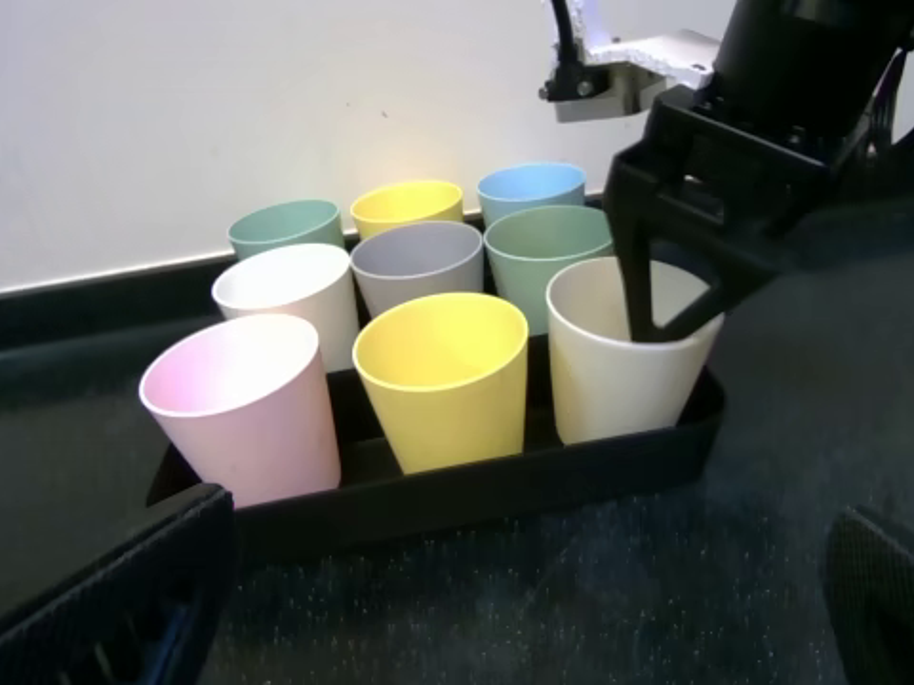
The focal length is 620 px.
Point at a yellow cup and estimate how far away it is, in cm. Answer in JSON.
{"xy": [440, 351], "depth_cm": 31.8}
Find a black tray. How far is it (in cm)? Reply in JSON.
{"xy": [385, 505], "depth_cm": 27.7}
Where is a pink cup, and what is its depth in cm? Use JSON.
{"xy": [237, 425], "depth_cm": 25.1}
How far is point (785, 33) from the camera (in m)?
0.192
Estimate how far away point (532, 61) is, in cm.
47.7
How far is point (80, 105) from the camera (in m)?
0.451
